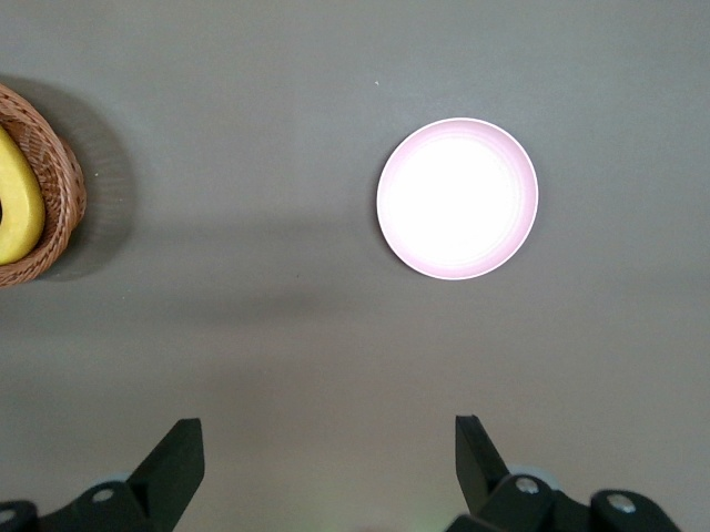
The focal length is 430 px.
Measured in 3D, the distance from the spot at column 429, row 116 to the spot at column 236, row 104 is 23.9cm.
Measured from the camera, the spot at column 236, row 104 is 52.8cm away.
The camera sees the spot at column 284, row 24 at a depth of 50.7cm.
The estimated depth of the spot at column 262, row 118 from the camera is 53.1cm.
